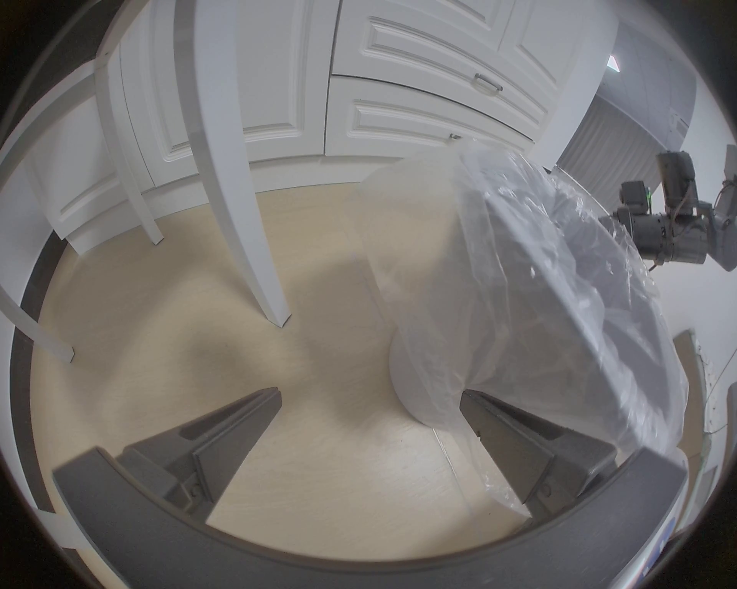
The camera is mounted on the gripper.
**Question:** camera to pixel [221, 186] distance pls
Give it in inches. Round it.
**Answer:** The camera is 4 in from pixel [221, 186].

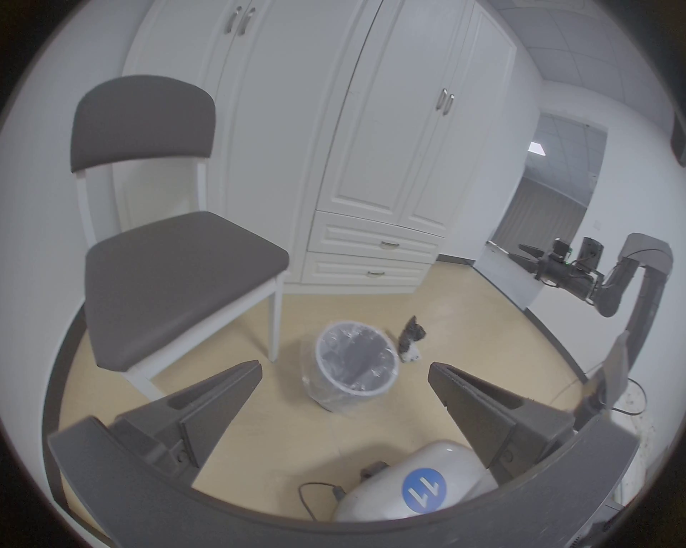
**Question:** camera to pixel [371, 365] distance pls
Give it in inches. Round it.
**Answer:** The camera is 20 in from pixel [371, 365].

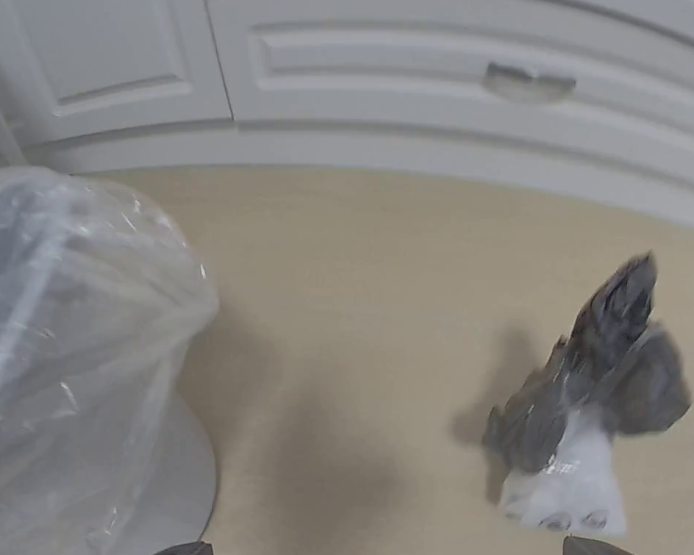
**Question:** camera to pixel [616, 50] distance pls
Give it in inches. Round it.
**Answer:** The camera is 14 in from pixel [616, 50].

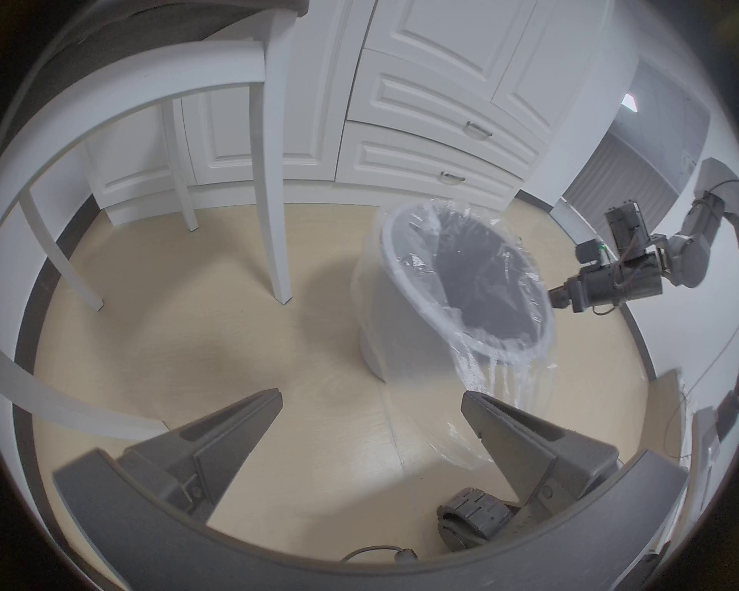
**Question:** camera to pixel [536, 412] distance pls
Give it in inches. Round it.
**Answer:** The camera is 14 in from pixel [536, 412].

